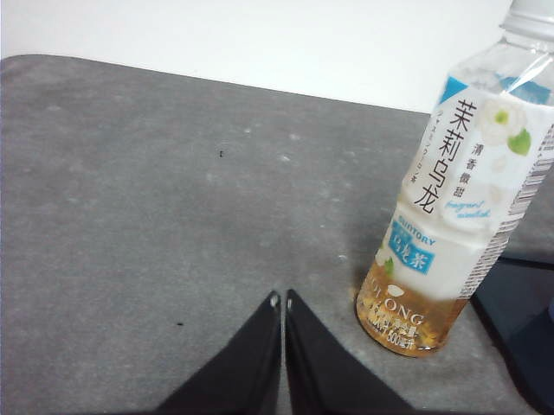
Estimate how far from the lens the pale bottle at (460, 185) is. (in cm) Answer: About 19.5 centimeters from the camera.
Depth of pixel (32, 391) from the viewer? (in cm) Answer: Roughly 20.1 centimeters.
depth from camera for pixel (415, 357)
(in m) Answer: The camera is 0.261 meters from pixel (415, 357).
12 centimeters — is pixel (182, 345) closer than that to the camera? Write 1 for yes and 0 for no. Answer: 0
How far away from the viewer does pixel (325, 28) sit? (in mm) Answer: I'd say 654 millimeters.
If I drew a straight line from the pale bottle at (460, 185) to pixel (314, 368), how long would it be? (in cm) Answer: 14.9 centimeters or so.
